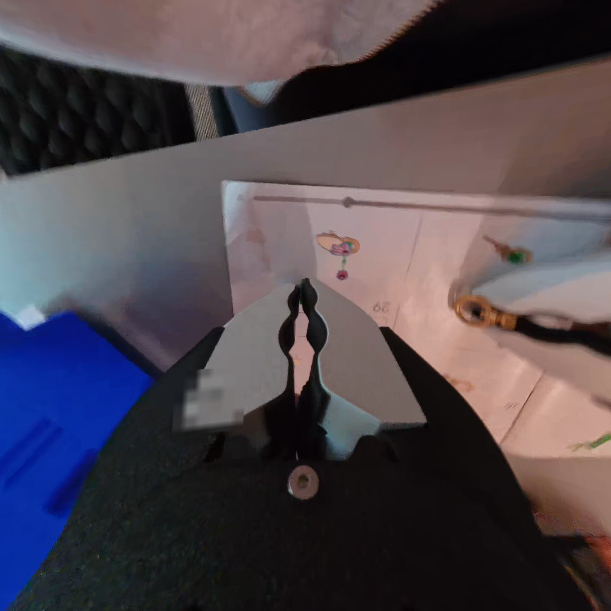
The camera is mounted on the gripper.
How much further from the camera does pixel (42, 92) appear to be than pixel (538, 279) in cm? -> Around 2.9 cm deeper.
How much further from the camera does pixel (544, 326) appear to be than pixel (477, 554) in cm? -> Around 8.5 cm deeper.
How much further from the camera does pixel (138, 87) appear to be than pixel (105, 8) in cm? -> Around 9.1 cm deeper.
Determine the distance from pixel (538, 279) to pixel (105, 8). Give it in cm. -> Somewhere around 14.3 cm.
